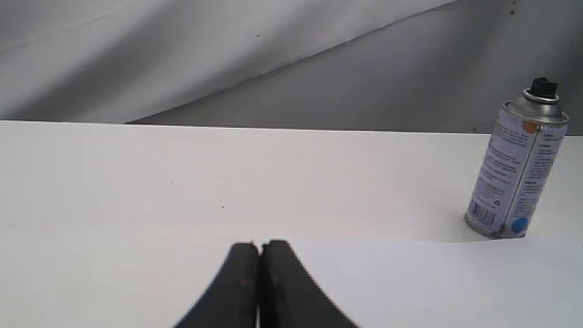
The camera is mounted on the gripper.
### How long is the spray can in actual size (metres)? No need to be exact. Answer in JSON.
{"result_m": 0.17}

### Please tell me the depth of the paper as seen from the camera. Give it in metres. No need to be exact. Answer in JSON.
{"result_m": 0.43}

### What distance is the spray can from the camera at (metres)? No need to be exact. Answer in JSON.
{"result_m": 0.49}

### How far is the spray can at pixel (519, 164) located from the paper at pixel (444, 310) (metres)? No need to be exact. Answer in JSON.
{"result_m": 0.17}

